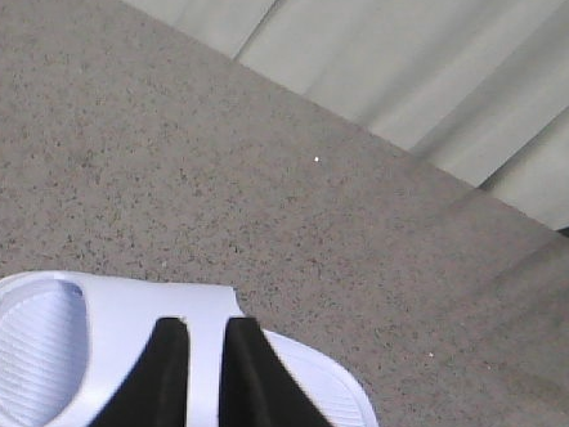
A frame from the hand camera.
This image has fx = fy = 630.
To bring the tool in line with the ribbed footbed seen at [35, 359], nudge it left.
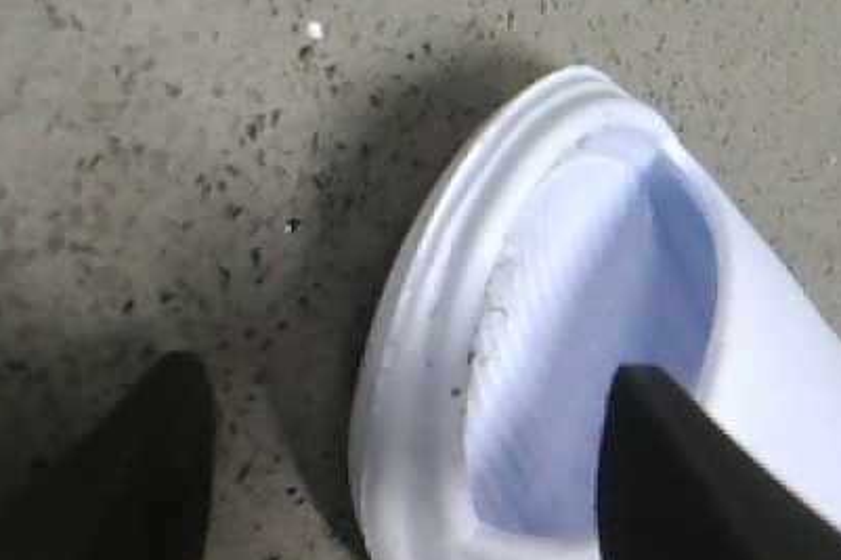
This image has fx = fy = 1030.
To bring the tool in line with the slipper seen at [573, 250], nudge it right.
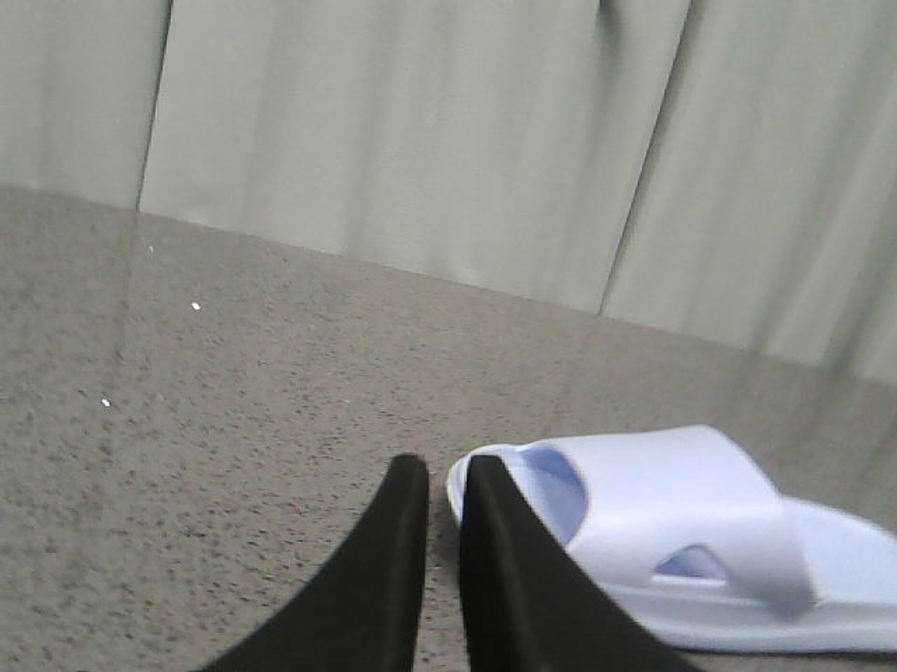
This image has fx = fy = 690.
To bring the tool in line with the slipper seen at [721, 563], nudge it right.
